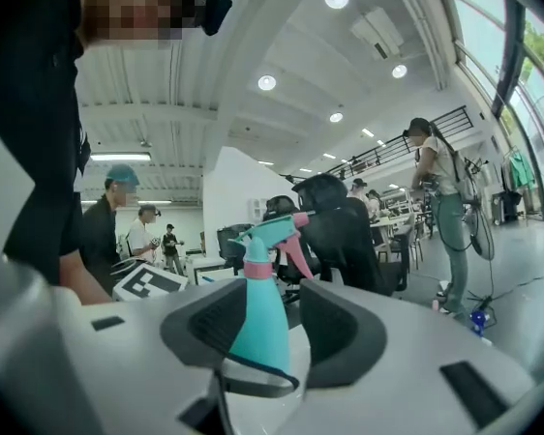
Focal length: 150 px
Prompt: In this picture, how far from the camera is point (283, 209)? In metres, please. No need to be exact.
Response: Roughly 1.3 m from the viewpoint.

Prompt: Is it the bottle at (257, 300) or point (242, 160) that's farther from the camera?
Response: That would be point (242, 160).

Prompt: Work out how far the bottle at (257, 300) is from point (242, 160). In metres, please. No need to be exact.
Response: They're about 4.5 m apart.

